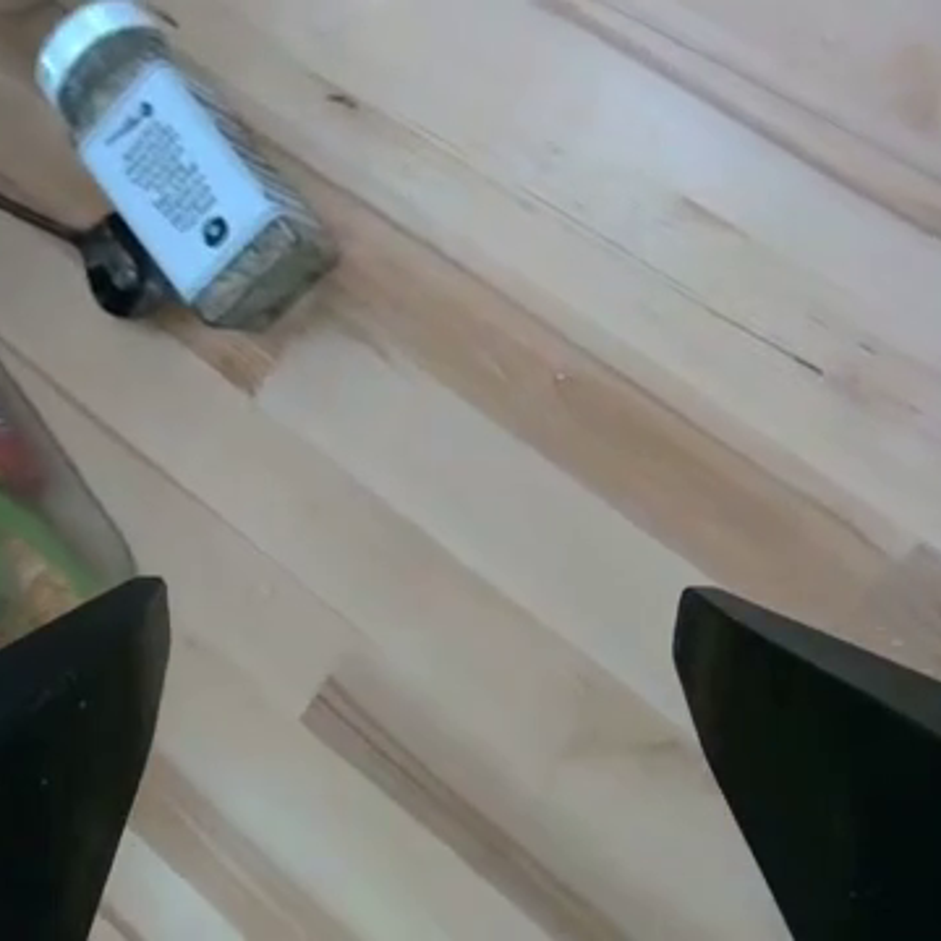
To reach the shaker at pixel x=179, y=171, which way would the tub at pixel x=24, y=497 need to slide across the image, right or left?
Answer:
Right.
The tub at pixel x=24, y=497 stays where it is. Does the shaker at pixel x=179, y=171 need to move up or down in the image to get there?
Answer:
Down.
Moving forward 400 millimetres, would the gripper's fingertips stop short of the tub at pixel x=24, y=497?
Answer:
No.
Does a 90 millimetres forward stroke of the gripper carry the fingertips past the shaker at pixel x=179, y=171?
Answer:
No.
